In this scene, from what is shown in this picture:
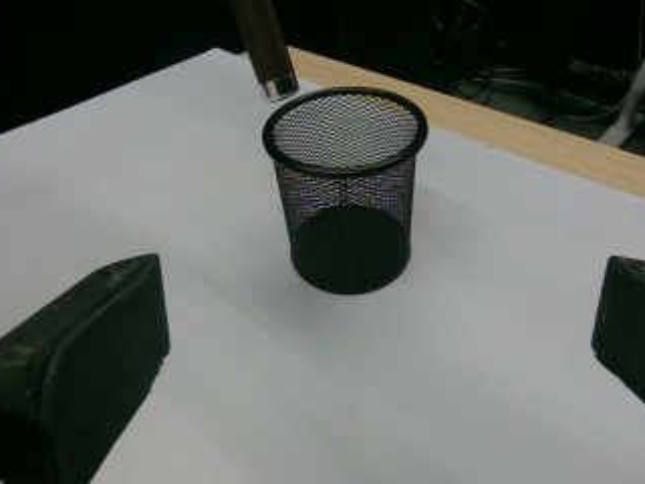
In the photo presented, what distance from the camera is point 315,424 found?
223mm

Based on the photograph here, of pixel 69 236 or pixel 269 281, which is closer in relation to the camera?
pixel 269 281

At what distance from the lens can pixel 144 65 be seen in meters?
0.909

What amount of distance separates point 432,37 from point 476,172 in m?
1.412

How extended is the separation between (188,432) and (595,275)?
0.850 ft

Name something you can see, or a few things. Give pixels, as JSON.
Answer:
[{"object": "black mesh cup", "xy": [347, 202]}]

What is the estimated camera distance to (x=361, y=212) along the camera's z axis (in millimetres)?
233

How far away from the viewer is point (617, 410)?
0.212 meters

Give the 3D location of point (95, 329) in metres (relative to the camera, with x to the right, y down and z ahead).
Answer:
(-0.033, 0.013, 0.066)

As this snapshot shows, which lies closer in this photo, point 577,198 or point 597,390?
point 597,390

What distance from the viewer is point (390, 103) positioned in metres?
0.259

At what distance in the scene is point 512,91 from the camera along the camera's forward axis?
1.701 m

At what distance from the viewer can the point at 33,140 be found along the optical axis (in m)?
0.450

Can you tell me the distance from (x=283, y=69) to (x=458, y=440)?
7.77 inches

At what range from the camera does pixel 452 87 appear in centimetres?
174.3

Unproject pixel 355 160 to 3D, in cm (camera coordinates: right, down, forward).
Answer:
(2.3, -5.5, 29.4)

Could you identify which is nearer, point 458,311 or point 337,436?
point 337,436

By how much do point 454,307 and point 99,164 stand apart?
0.340m
